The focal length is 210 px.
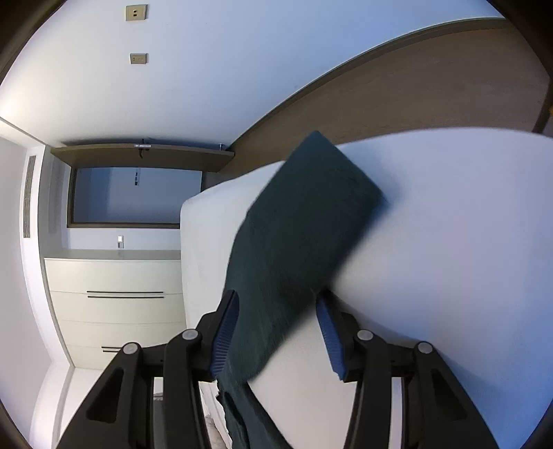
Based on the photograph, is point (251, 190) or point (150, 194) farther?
point (150, 194)

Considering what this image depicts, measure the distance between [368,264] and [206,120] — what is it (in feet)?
5.754

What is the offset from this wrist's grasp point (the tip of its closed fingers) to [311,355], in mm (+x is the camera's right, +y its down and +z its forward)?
(27, 60, 26)

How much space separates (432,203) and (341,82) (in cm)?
110.6

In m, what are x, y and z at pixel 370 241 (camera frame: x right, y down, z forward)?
(0.058, 0.002, 0.123)

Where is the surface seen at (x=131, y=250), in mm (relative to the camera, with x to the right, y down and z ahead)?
(-1951, 158, 2384)

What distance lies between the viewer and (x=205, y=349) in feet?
0.243

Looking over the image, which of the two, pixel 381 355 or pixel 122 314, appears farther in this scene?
pixel 122 314

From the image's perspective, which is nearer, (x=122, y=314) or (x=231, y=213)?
(x=231, y=213)

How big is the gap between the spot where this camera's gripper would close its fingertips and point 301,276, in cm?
3.2

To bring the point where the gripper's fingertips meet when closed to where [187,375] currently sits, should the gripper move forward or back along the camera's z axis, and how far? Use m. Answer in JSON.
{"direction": "back", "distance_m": 0.074}

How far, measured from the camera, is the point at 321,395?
140mm

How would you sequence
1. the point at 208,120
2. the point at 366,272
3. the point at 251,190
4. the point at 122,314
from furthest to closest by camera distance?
the point at 122,314, the point at 208,120, the point at 251,190, the point at 366,272

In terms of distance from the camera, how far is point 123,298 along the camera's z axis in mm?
2069

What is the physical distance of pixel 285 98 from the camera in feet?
3.800

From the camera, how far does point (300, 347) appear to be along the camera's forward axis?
0.547 feet

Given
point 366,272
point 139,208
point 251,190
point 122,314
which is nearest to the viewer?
point 366,272

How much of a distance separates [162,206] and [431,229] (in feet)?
11.265

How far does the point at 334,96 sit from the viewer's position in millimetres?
894

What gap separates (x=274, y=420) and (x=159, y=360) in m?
0.252

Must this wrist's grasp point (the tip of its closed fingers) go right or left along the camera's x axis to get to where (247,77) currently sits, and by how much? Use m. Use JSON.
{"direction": "left", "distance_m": 0.163}

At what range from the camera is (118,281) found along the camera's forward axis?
202.9 cm

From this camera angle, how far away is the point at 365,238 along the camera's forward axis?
0.126m

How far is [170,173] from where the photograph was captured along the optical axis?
299.4 cm

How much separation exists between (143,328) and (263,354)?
2.829 meters

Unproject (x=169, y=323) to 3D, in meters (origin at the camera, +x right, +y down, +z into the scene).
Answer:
(-1.401, 1.105, 2.379)

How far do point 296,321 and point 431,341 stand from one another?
4.40 inches
